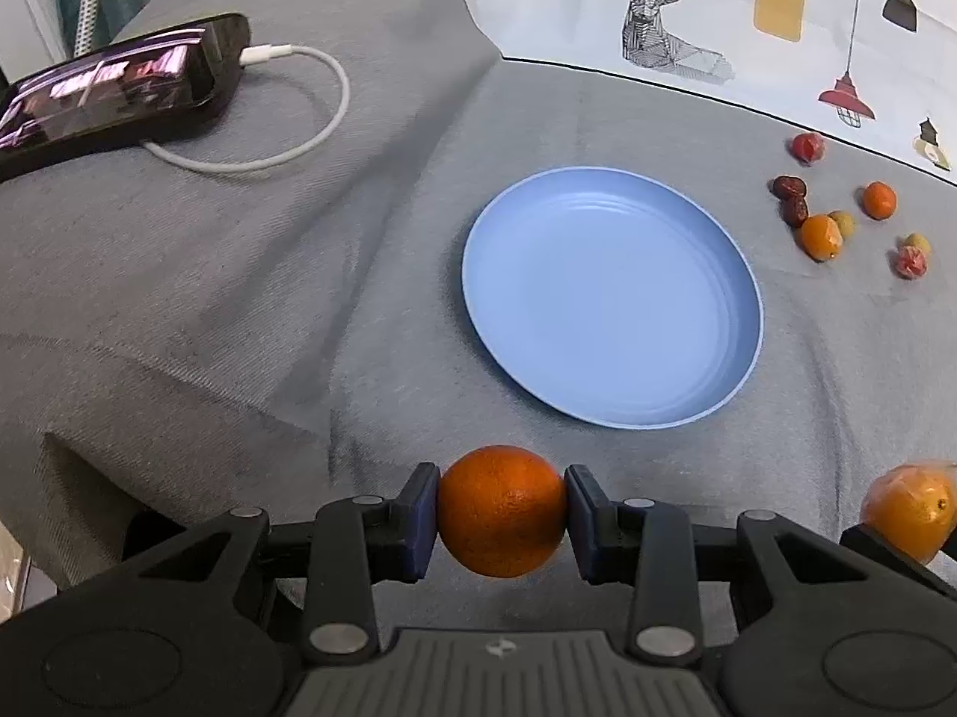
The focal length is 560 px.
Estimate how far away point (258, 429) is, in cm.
19.6
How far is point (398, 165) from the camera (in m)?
0.325
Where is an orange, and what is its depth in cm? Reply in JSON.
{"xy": [502, 503], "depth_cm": 13.1}
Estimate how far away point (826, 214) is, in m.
0.431
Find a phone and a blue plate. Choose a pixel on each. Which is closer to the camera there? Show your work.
Phone: pixel (166, 84), depth ≈ 18.5 cm
Blue plate: pixel (605, 290), depth ≈ 36.4 cm
Depths: 18.5 < 36.4
Closer: phone
